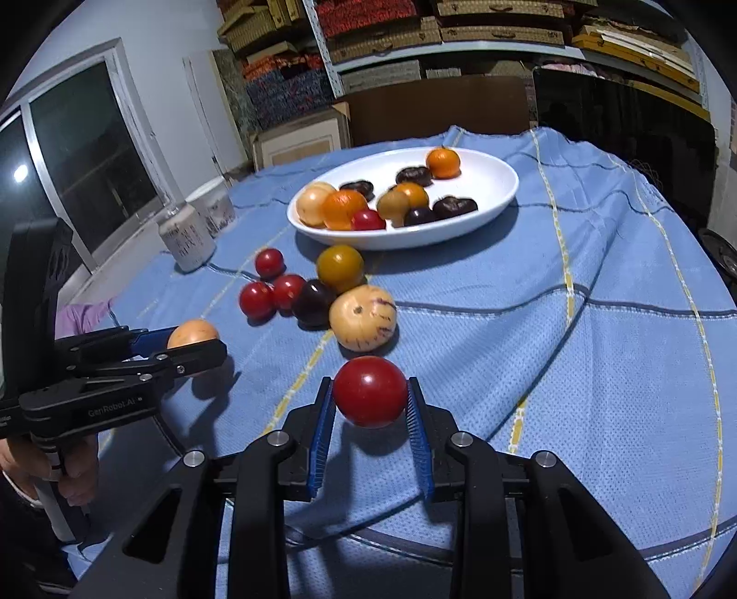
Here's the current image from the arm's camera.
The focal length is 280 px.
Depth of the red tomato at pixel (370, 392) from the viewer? 10.2 centimeters
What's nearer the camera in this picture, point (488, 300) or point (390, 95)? Point (488, 300)
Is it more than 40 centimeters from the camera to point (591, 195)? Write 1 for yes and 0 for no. 0
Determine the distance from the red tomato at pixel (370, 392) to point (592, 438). 11.6 centimeters
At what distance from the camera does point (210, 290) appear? 28.9 centimeters
